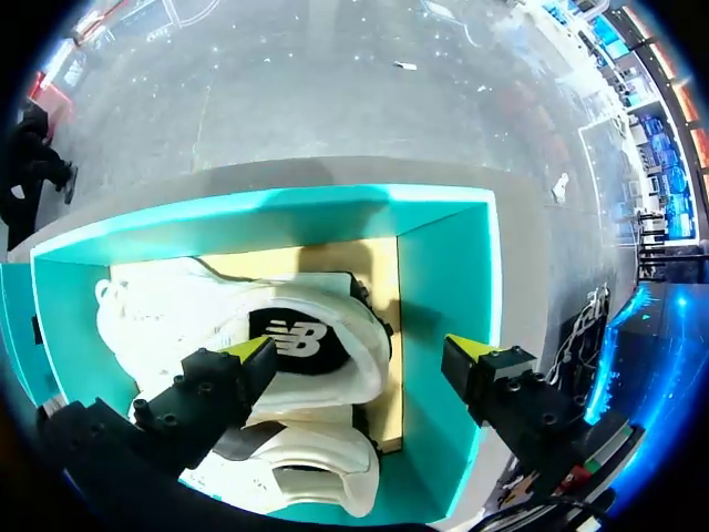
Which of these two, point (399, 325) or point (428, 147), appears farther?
point (428, 147)

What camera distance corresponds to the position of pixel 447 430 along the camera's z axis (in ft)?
0.460

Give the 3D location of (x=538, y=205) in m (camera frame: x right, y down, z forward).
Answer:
(0.292, -0.081, 0.295)

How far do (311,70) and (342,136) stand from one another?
0.504m

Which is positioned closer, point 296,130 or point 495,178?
point 495,178

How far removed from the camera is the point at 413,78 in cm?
112.2

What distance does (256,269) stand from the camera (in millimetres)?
207

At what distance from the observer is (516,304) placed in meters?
0.282

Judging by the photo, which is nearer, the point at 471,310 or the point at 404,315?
the point at 471,310

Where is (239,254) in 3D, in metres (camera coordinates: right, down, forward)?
(-0.115, -0.001, 0.205)

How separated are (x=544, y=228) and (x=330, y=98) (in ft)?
3.786

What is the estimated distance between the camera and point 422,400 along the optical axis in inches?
7.37

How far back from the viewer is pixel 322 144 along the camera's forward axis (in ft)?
3.324

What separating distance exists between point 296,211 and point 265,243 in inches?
3.49

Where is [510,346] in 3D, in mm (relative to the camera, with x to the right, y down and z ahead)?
(226, 137, 281)

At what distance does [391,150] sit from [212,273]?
3.530 ft

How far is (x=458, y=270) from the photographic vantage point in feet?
0.436

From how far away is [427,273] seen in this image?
17.4 centimetres

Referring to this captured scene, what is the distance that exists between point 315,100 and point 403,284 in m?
1.168

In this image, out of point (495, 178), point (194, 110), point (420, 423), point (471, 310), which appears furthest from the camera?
point (194, 110)

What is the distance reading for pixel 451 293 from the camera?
0.466 feet

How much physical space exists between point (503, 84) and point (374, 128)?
1396mm

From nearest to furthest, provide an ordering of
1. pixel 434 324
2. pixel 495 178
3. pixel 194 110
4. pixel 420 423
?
1. pixel 434 324
2. pixel 420 423
3. pixel 495 178
4. pixel 194 110
